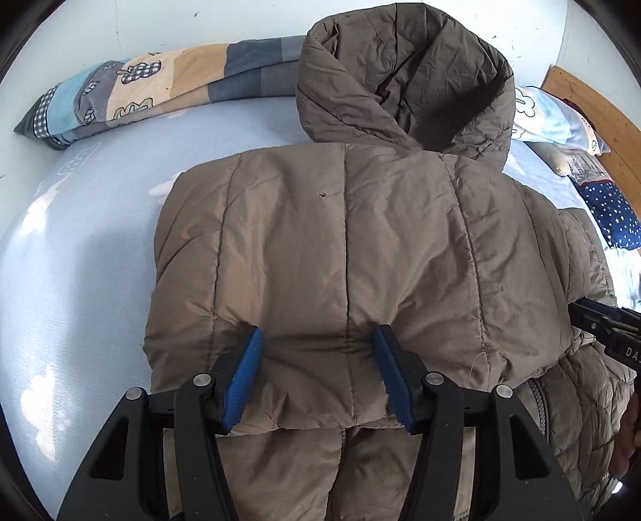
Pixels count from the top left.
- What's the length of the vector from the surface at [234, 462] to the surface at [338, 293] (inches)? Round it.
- 4 in
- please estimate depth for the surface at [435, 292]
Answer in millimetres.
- 114 mm
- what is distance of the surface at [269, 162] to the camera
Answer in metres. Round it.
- 0.16 m
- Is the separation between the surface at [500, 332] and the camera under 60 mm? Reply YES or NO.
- NO
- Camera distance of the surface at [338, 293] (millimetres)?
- 115 mm
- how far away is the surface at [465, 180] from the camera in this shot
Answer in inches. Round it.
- 6 in
